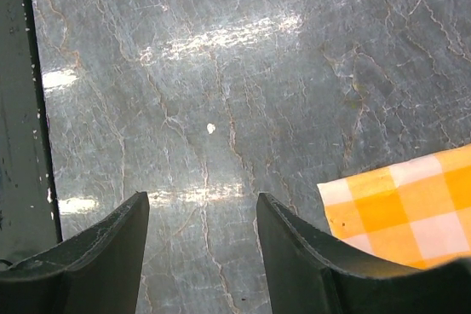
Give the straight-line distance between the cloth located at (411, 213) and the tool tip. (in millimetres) 142
